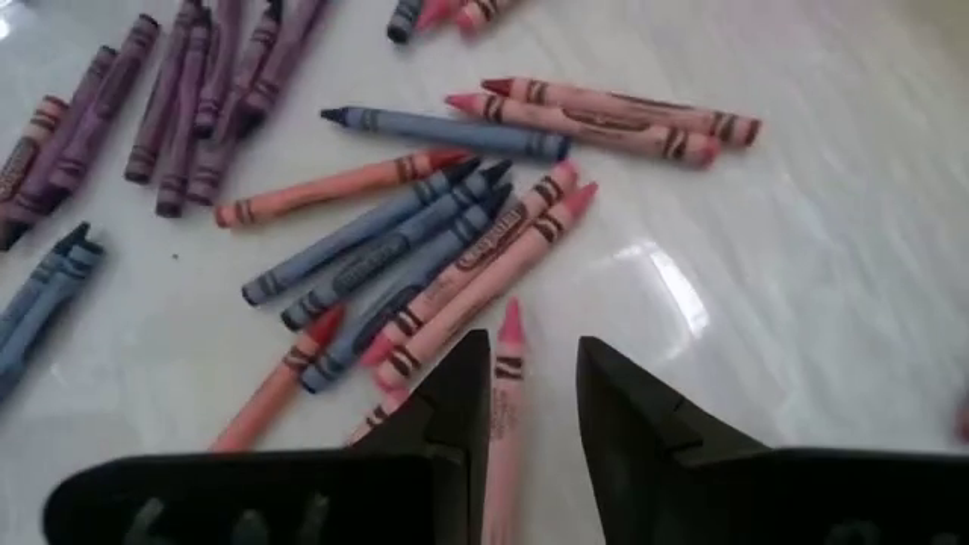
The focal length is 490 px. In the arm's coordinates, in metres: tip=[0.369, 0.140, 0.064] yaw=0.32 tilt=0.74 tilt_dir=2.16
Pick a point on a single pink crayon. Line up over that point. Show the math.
Single pink crayon: at (503, 401)
Going straight down, the gripper lands at: (558, 381)
Offset right in the picture ≈ -0.015 m
Offset up in the picture ≈ -0.005 m
Picture right, in the arm's axes = (cos(yaw), sin(yaw)) = (cos(0.32), sin(0.32)) = (0.949, 0.315)
Picture up, in the arm's axes = (-sin(yaw), cos(yaw)) = (-0.315, 0.949)
Move = offset right × picture right + offset up × picture up = -0.015 × (0.949, 0.315) + (-0.005) × (-0.315, 0.949) = (-0.013, -0.009) m
New position = tip + move = (0.369, 0.140) + (-0.013, -0.009) = (0.356, 0.131) m
Distance to move = √((-0.013)² + (-0.009)²) = 0.016 m
Lined up already (within 0.02 m)? 0.016 < 0.02, so yes
